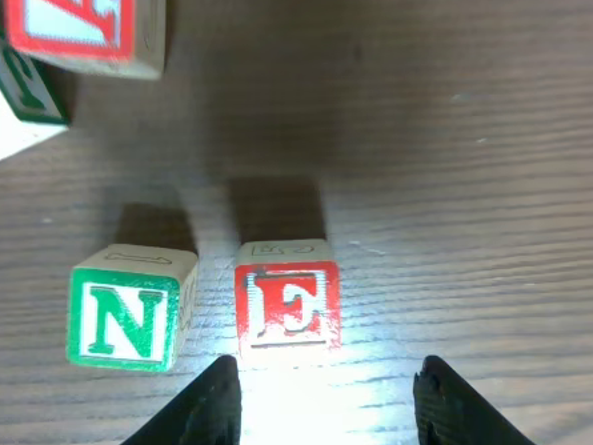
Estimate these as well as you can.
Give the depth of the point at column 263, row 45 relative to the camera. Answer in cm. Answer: 14.2 centimeters or so.
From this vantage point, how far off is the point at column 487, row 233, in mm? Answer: Around 155 millimeters.
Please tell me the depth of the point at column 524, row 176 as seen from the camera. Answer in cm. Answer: The camera is 15.2 centimeters from the point at column 524, row 176.
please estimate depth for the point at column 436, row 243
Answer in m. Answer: It's roughly 0.155 meters from the lens.
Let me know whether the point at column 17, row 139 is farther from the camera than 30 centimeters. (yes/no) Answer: No
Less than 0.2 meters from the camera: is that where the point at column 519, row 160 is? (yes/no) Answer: Yes
